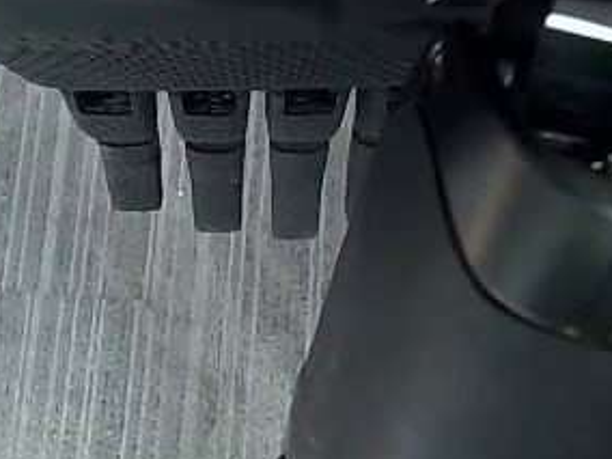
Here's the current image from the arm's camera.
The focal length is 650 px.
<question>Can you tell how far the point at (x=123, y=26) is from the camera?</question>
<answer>0.064 m, roughly.</answer>
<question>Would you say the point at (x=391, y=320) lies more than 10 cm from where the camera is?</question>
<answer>Nope.</answer>
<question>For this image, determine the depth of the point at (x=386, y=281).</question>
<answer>Roughly 0.070 m from the viewpoint.</answer>
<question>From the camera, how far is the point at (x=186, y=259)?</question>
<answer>0.545 m, roughly.</answer>
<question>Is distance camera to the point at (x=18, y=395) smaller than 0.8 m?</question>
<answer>Yep.</answer>
